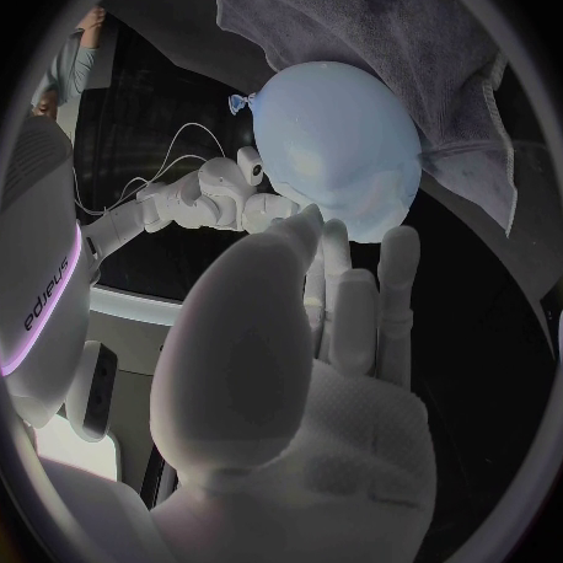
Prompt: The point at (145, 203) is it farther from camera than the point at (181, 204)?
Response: Yep.

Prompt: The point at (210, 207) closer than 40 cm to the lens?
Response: Yep.

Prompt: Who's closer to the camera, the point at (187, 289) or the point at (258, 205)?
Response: The point at (258, 205).

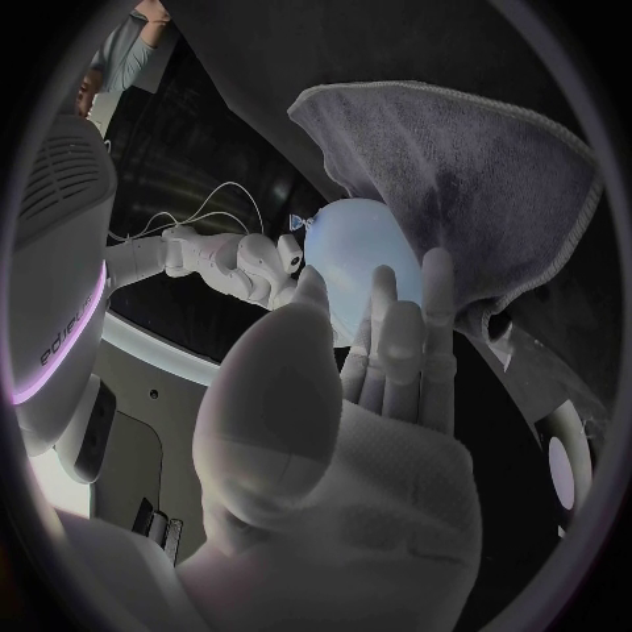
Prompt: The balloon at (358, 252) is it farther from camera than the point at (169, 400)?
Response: Nope.

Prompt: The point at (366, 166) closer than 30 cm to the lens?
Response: Yep.

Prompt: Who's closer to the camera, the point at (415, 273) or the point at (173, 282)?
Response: The point at (415, 273).

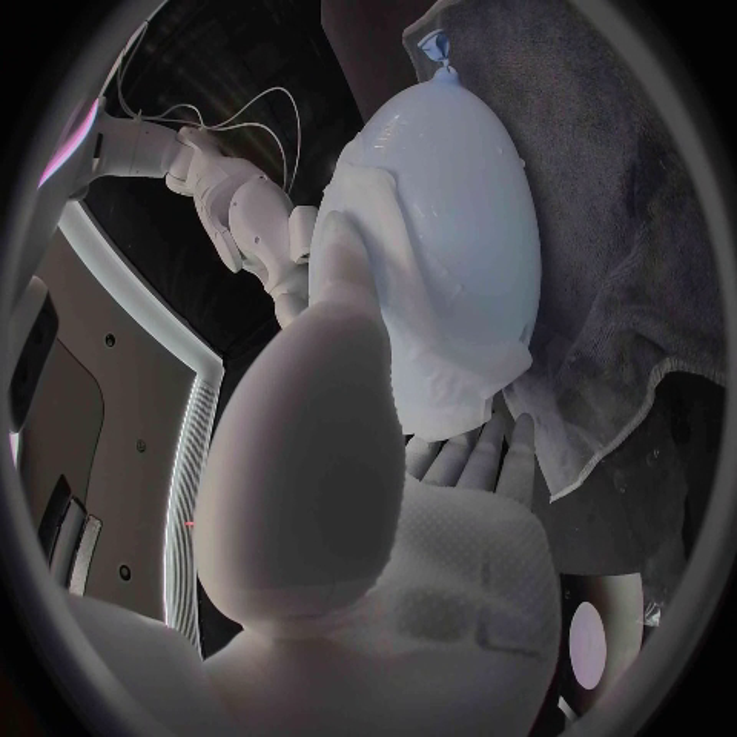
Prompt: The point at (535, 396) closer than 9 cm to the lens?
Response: Nope.

